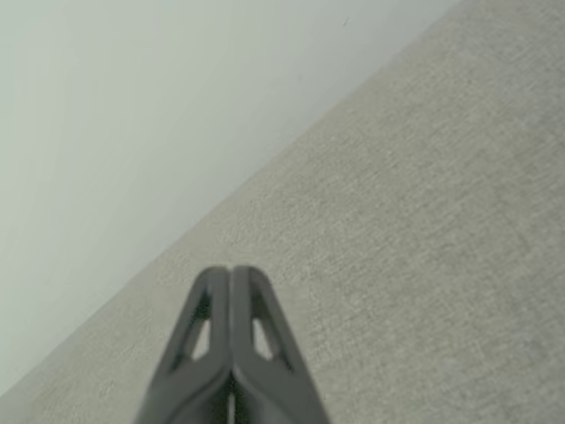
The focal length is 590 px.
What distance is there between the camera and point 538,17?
30.5cm

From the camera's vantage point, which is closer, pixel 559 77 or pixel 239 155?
pixel 559 77

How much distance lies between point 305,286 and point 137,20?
0.39m

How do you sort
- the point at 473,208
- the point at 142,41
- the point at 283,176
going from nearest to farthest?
the point at 473,208 < the point at 283,176 < the point at 142,41

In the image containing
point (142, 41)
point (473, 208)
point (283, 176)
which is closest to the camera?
point (473, 208)

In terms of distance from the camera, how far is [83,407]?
37.9 cm

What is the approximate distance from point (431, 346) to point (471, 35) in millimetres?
199

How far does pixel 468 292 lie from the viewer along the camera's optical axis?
0.715ft

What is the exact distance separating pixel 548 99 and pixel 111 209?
53.1 cm

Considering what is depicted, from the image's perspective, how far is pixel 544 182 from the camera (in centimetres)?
22.9

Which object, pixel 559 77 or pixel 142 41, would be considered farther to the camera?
pixel 142 41

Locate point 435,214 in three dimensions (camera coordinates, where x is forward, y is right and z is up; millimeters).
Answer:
(257, 64, -1)

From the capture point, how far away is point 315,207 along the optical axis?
0.33 metres

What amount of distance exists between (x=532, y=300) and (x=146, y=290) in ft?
1.00

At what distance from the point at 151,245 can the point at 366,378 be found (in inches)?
20.76

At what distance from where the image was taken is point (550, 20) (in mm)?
296

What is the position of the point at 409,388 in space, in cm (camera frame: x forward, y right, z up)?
(20.8, 4.4, -6.3)

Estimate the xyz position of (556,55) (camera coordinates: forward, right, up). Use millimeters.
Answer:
(273, 120, 69)

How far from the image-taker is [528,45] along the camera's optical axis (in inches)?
11.56

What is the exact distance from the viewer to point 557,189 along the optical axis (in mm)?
222

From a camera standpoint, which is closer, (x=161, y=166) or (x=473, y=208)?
(x=473, y=208)

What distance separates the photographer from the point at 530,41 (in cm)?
29.5

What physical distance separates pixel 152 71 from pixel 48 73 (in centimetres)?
10.8
